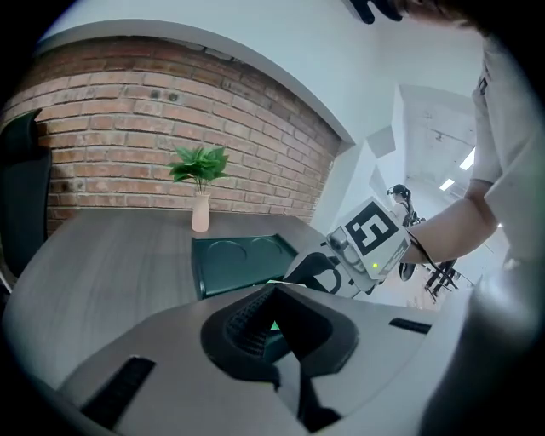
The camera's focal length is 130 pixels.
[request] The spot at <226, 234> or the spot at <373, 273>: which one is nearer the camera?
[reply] The spot at <373, 273>.
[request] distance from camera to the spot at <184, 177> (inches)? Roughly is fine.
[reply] Around 10 inches.
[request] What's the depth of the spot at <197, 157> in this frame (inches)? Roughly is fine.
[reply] Around 11 inches.
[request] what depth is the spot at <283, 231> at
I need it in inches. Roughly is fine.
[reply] Around 25 inches.
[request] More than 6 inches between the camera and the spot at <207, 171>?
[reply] Yes.
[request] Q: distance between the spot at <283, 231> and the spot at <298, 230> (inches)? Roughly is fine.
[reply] Around 4 inches.
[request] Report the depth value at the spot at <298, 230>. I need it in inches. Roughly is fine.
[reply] Around 28 inches.
